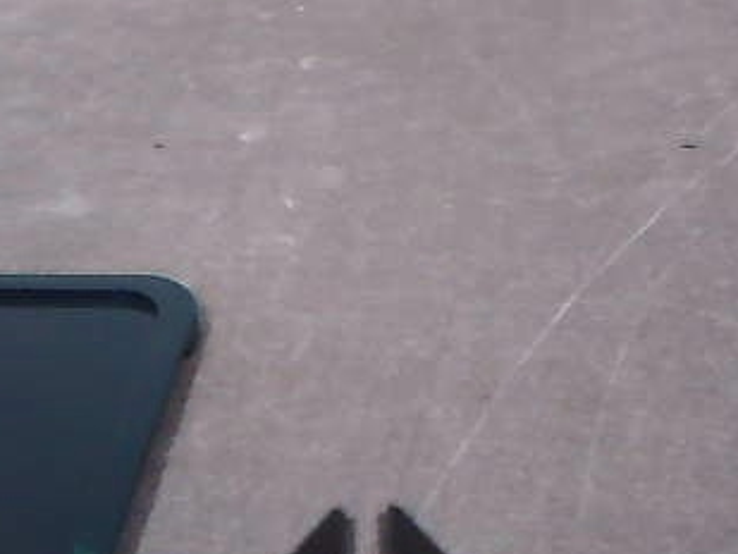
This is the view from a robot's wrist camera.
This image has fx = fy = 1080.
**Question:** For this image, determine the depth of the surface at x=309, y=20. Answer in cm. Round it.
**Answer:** 59 cm

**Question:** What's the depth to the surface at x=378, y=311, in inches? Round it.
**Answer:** 14 in

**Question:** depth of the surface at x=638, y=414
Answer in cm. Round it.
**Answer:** 32 cm

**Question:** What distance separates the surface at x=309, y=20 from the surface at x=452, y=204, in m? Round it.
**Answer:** 0.22 m

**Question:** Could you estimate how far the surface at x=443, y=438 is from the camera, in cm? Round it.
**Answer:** 31 cm

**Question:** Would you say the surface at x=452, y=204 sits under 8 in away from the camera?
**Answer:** No

